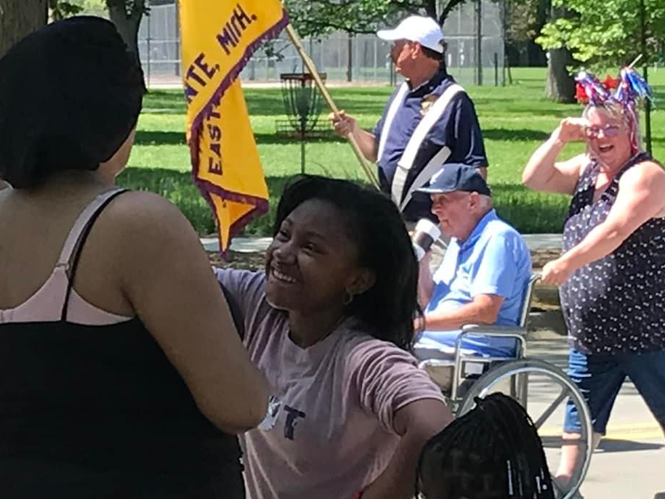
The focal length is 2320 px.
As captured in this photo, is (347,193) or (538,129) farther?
(538,129)

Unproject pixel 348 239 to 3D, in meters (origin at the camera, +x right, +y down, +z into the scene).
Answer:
(0.03, -0.02, 4.26)

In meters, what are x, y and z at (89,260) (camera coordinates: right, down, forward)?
(-0.38, 0.02, 3.62)

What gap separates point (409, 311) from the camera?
4.38m

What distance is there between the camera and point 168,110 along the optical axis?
57.7 meters

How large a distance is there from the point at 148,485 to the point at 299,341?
2.60 ft

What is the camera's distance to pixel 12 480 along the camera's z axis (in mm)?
3647

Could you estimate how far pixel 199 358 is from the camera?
3626 mm

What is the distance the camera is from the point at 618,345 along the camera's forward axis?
9.62m

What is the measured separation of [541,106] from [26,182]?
58274 millimetres

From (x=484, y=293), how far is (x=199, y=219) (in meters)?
15.0

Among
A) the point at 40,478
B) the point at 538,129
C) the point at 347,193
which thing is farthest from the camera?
the point at 538,129

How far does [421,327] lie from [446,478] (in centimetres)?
482

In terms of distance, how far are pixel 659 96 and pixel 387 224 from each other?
69355mm

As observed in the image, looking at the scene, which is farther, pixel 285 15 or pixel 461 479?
pixel 285 15

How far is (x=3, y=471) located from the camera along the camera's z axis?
144 inches

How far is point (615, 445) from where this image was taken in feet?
38.0

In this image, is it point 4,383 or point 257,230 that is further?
point 257,230

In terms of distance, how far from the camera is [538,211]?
2513 cm

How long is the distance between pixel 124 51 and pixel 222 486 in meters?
0.73

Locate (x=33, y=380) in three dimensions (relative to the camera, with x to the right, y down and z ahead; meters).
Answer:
(-0.47, 0.21, 3.64)

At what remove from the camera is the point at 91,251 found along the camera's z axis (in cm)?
362

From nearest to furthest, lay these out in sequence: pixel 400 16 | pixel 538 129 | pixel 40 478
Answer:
pixel 40 478 → pixel 538 129 → pixel 400 16
